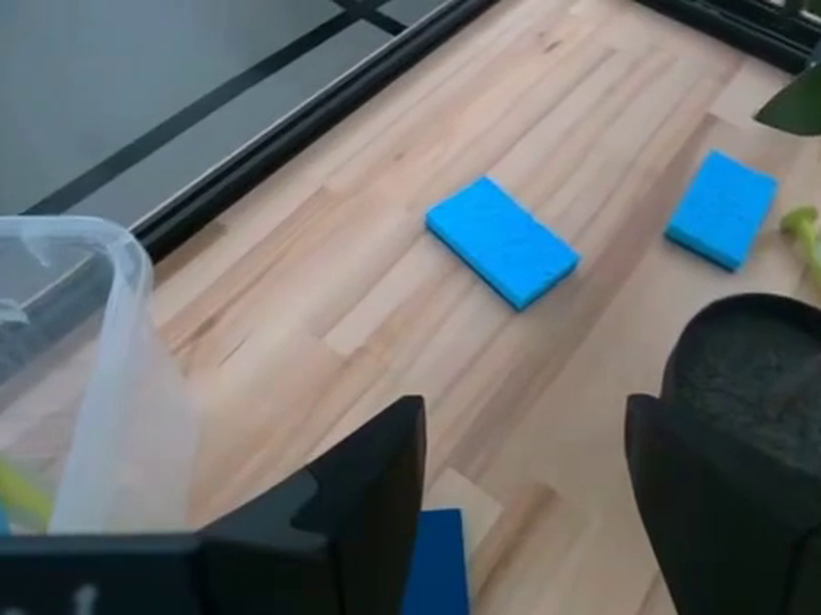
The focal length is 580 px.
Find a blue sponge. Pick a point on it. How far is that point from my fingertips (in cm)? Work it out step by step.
Where the fingertips would meet: pixel (530, 425), depth ≈ 11.0 cm
Blue sponge: pixel (505, 246), depth ≈ 42.1 cm
Ahead = object depth - fingertip depth = 42.1 - 11.0 = 31.1 cm
Right of the fingertips ≈ 1.0 cm
Down from the fingertips ≈ -7.7 cm
Straight-line distance = √(ahead² + right² + down²) = √(31.1² + 1.0² + (-7.7)²) = 32.1 cm
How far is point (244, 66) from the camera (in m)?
1.77
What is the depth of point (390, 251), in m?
0.43
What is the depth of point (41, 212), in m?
1.42
